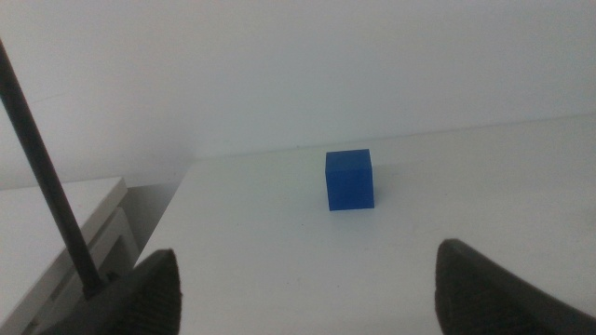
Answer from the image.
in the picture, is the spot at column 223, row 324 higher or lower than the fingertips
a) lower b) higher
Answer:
a
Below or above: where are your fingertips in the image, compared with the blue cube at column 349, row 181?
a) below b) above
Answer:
a
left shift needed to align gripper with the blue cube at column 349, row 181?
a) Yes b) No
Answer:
b
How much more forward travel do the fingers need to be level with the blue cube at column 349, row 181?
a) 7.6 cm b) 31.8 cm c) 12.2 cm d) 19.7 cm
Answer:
b
